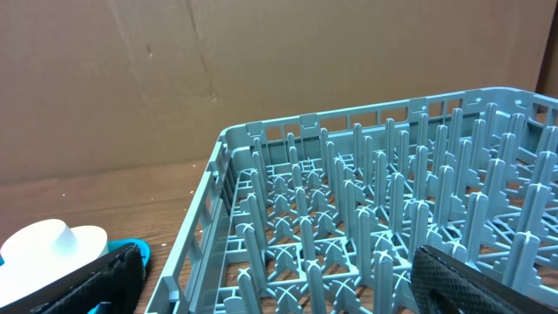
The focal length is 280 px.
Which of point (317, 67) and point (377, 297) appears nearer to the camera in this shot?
point (377, 297)

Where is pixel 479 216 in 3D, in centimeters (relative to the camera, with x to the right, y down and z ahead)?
(19.1, 5.7, 26.5)

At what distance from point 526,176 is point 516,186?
0.059 ft

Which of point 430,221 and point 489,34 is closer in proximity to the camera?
point 430,221

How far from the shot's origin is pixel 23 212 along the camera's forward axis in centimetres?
55.2

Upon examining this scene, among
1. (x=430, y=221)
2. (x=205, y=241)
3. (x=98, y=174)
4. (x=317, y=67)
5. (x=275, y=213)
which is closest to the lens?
(x=205, y=241)

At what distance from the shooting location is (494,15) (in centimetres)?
52.9

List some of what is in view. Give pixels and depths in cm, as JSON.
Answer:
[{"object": "plain brown cardboard wall", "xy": [174, 78], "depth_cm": 57.8}]

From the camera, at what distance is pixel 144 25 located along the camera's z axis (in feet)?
1.747

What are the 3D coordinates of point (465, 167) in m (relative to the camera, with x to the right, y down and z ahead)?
(0.251, 0.016, 0.374)

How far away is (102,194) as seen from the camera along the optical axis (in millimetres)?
570

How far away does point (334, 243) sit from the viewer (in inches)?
12.66

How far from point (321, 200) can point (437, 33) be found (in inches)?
16.26

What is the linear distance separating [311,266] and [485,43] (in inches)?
23.51

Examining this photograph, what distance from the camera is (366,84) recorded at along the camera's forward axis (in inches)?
23.12

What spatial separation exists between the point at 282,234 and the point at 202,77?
37.3 cm

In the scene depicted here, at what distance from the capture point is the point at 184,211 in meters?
0.469

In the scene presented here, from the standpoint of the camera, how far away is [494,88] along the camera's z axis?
464 mm
